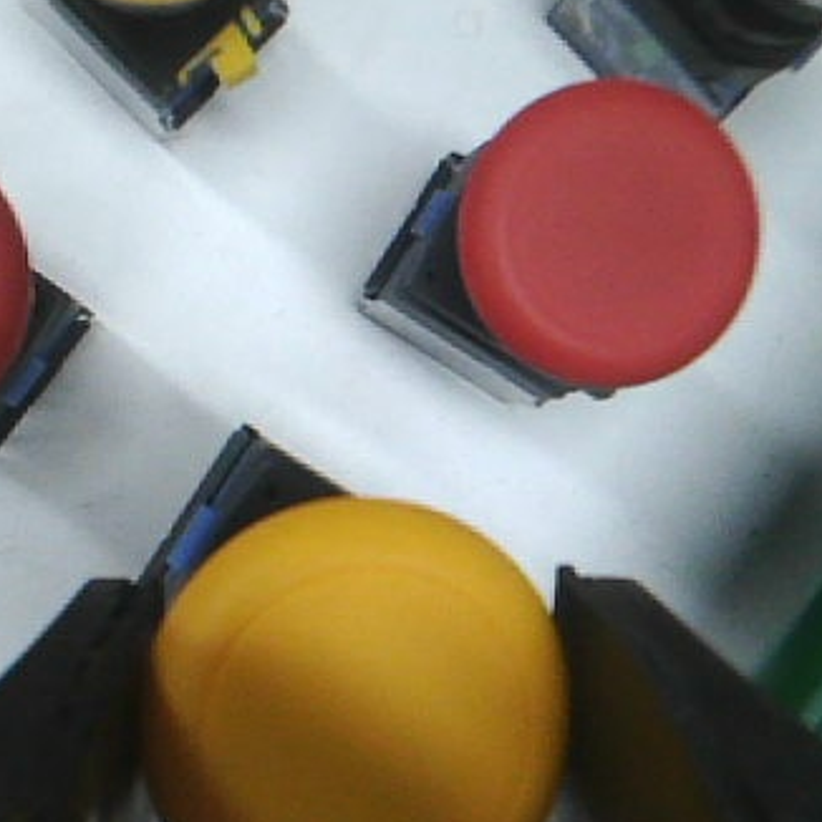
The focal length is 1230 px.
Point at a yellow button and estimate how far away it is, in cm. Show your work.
Pixel: (351, 699)
Opposite edges: (154, 636), (553, 799)
Span in the image = √((553 − 154)² + (799 − 636)²) = 431 px
Actual span ≈ 3.9 cm
Depth = focal length × actual span ÷ span in the image = 1230 × 3.9 ÷ 431 = 11.1 cm
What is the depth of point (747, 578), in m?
0.233
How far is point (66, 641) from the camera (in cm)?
10.6
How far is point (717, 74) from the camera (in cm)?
20.4
